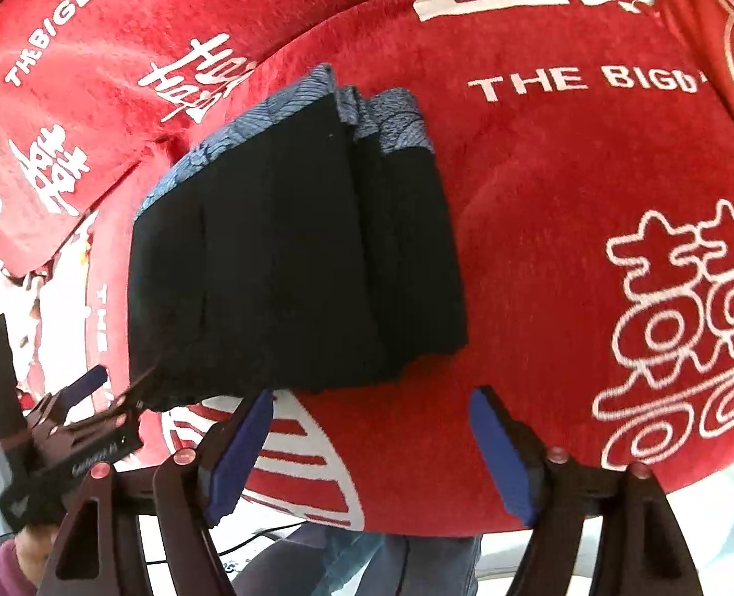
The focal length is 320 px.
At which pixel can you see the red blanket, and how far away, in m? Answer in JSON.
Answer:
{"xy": [587, 161], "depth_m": 0.160}

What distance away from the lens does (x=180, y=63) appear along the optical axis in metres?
0.247

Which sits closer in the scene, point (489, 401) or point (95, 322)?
point (489, 401)

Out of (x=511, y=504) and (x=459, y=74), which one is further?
(x=459, y=74)

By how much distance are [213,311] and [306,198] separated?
9.6 cm

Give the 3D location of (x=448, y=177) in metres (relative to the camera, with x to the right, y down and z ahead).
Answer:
(0.053, -0.079, 0.195)

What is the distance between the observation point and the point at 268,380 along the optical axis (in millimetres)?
169

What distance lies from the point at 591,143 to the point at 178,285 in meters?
0.316

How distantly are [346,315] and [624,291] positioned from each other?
0.546 feet

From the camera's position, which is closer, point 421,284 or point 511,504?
point 511,504

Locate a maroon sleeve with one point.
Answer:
[3,573]

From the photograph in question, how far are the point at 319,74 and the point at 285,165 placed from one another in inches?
2.59

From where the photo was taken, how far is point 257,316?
176 mm

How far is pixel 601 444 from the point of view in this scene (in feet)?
0.495

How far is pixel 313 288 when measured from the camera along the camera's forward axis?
16.2cm

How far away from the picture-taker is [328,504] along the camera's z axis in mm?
233

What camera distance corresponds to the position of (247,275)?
0.182m

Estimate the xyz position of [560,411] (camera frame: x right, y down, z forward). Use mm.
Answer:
(120, 69, 162)

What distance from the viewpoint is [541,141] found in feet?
0.568
